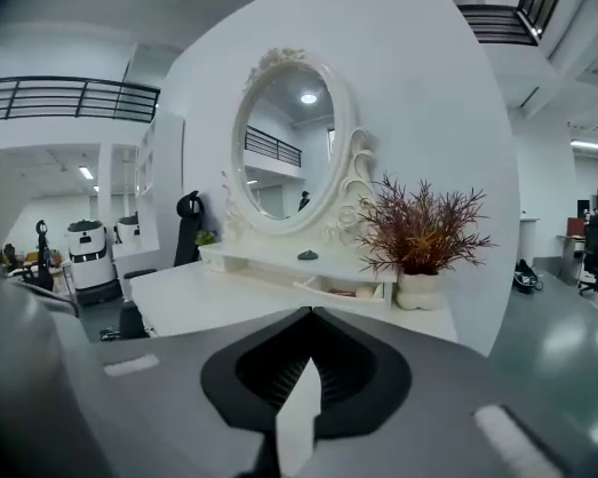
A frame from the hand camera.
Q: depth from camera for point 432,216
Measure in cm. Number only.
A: 28.0
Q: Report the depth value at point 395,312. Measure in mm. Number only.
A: 315
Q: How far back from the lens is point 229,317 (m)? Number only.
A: 0.366
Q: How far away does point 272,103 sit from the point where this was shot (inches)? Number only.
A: 21.5
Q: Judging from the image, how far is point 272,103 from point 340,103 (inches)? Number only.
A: 12.2
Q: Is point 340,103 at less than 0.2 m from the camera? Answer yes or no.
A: No.
